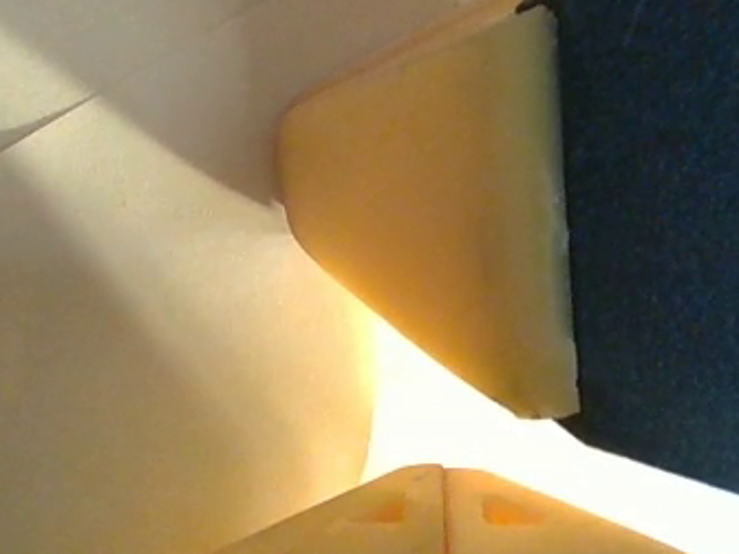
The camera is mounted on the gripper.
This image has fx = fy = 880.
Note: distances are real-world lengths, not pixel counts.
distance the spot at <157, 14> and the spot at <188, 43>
~0.4 centimeters
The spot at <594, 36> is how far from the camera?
~5.9 centimeters
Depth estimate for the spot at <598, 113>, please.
~6.1 centimeters
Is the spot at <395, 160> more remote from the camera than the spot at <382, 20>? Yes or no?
No
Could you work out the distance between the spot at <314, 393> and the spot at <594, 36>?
~5.5 centimeters
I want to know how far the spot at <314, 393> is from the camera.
~10.0 centimeters
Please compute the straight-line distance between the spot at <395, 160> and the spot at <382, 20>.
~3.1 centimeters
